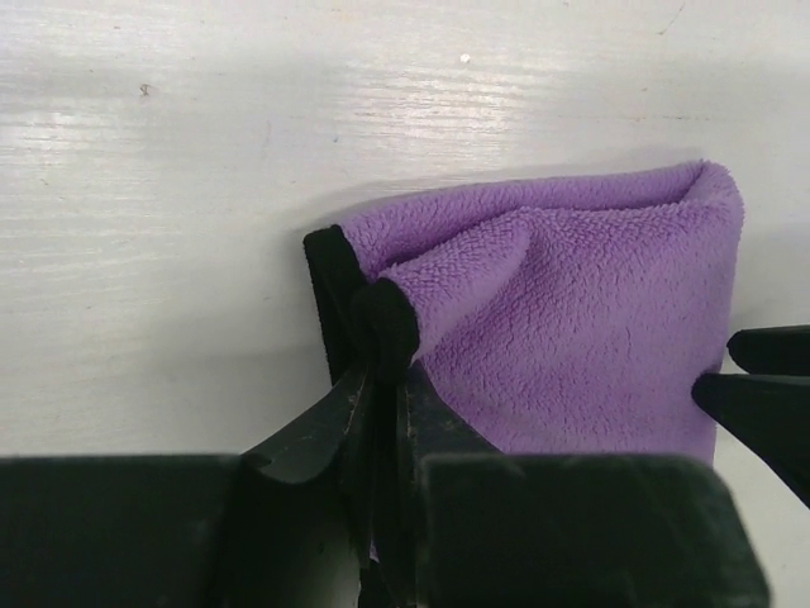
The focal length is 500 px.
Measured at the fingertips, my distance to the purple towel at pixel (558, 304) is 54 mm.
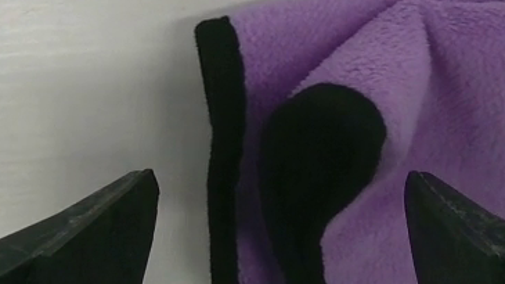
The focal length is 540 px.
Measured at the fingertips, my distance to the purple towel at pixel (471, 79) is 65 mm.
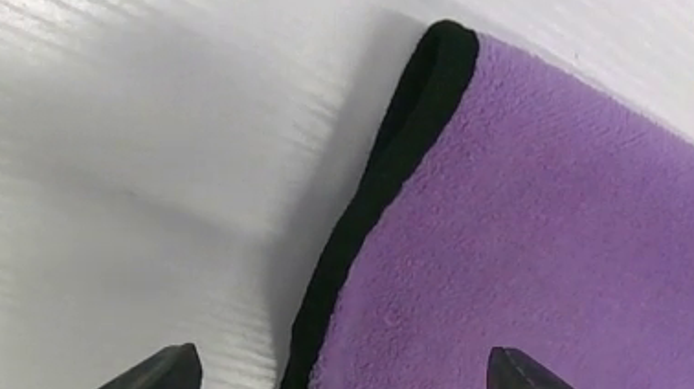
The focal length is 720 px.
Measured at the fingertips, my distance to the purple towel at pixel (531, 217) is 93 mm.
